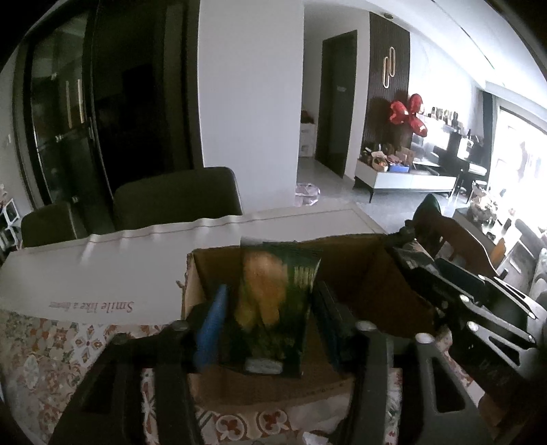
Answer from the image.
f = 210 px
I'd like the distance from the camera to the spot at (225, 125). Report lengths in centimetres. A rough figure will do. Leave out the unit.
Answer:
105
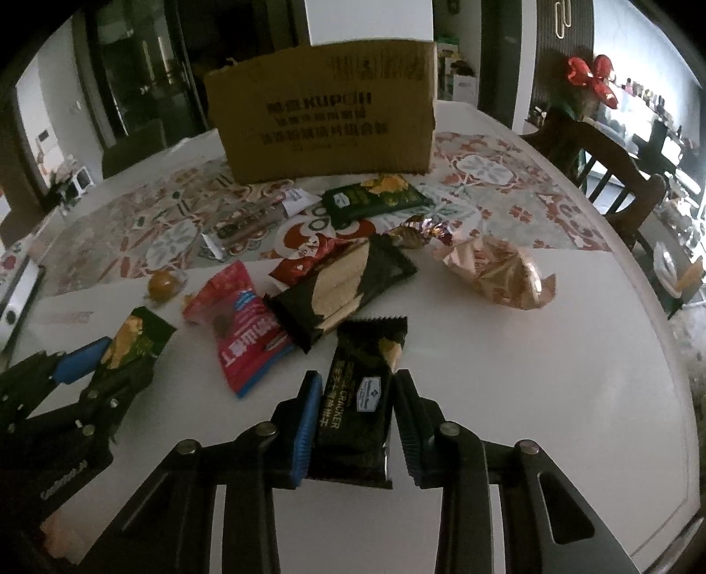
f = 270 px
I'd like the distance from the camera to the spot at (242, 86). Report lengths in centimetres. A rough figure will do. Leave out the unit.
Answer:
18
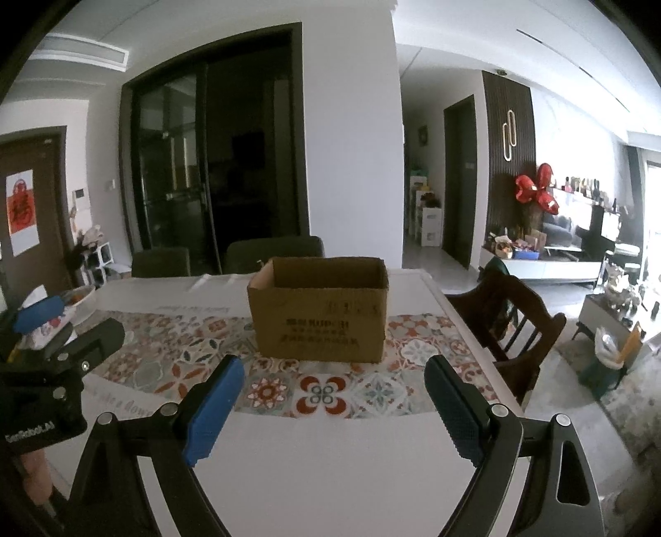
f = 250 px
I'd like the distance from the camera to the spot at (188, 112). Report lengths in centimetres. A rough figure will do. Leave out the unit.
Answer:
130
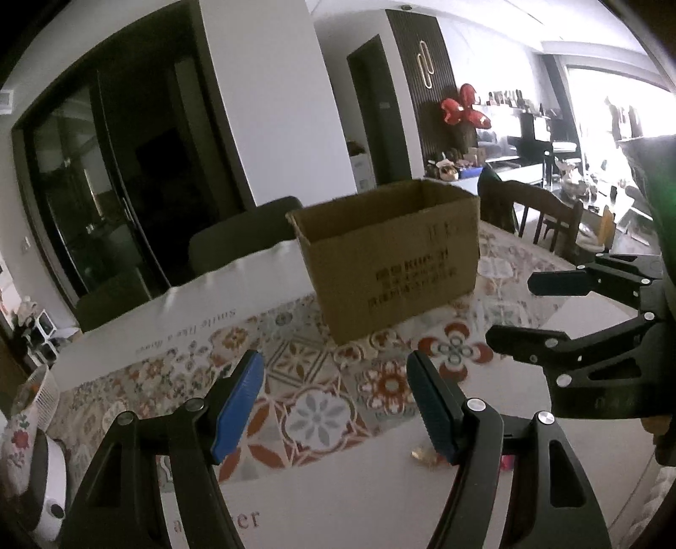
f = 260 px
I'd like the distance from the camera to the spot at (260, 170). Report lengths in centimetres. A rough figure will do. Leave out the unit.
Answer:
124
